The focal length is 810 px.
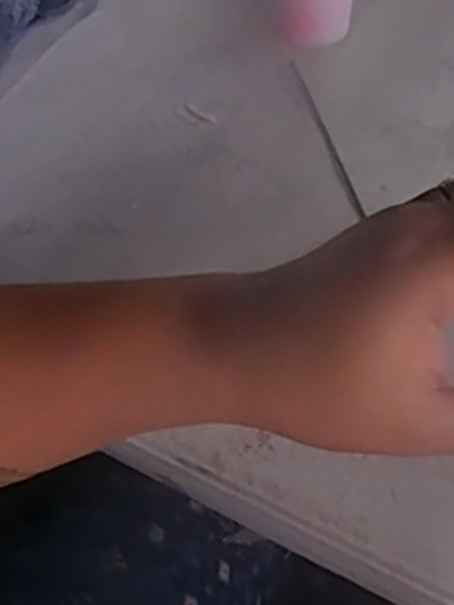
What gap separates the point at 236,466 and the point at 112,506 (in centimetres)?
17.2

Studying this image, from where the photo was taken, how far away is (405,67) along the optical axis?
0.455 m

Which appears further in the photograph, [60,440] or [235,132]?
[235,132]

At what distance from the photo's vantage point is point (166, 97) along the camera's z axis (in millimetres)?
444

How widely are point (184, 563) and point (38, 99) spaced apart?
28.2 centimetres

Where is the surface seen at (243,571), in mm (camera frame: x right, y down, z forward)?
(10, 171, 515)

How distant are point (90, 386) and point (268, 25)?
274 millimetres

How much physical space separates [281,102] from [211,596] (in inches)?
11.50

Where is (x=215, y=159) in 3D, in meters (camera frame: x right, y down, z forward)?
(-0.006, -0.075, 0.426)

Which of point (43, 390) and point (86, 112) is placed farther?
point (86, 112)

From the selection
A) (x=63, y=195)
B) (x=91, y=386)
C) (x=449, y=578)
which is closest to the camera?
(x=91, y=386)

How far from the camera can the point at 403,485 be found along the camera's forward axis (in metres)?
0.338

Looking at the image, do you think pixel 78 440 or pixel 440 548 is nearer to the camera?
pixel 78 440

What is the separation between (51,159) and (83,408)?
188 mm

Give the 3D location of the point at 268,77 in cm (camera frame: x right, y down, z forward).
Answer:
(2.3, -12.5, 45.1)

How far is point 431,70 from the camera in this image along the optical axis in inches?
17.90

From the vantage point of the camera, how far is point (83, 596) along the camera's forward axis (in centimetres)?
44.5

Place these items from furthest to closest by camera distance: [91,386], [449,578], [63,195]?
[63,195] > [449,578] > [91,386]

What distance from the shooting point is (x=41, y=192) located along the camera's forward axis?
1.357ft

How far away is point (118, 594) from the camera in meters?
0.450

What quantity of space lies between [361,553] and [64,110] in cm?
27.4

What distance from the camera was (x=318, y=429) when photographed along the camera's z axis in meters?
0.243

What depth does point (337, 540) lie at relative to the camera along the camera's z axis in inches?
13.16
